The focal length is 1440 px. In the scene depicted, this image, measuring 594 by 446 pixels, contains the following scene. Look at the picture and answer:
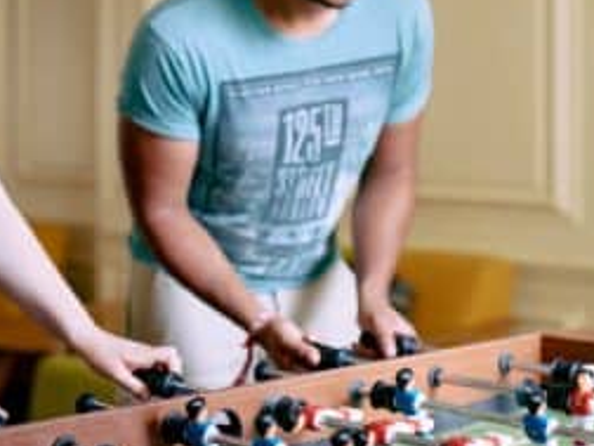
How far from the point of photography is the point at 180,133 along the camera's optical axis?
94.7 inches

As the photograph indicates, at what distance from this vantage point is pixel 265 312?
2.24 metres

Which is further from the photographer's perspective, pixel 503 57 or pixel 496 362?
pixel 503 57

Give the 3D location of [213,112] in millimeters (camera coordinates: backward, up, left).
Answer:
(-2410, 186, 141)

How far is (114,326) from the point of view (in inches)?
177

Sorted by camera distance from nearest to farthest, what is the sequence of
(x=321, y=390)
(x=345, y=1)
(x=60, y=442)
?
(x=60, y=442) < (x=321, y=390) < (x=345, y=1)

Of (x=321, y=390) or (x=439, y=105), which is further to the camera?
(x=439, y=105)

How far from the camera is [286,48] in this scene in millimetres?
2436

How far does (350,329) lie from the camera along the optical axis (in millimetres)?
2668

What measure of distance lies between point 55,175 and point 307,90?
3.46 metres

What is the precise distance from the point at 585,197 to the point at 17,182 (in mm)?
2839

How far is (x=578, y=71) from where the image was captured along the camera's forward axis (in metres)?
3.88

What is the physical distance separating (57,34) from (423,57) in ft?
11.1

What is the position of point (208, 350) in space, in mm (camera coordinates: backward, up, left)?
(-2578, -226, 158)

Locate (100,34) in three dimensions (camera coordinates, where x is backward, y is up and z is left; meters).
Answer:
(-5.23, 0.69, 0.72)

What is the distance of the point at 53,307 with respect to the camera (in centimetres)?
191

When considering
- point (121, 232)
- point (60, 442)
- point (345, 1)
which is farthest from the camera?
point (121, 232)

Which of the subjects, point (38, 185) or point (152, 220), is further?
point (38, 185)

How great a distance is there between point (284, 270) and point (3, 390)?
2753 millimetres

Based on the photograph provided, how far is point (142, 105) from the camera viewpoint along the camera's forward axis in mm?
2418

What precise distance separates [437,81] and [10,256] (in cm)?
244

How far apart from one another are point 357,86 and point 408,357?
27.4 inches

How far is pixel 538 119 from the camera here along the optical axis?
13.1ft
